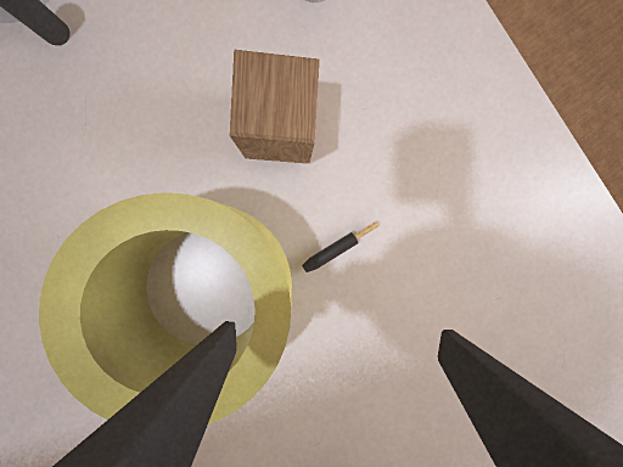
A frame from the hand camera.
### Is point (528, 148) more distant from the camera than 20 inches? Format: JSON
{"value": false}

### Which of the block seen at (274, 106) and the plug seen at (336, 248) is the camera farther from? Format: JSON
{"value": "plug"}

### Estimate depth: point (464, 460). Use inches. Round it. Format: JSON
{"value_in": 7}

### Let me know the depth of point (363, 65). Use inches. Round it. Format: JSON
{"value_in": 6}

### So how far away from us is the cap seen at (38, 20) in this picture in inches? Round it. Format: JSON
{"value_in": 5}

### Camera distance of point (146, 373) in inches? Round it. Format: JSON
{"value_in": 5}

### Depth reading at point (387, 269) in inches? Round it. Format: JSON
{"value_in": 7}

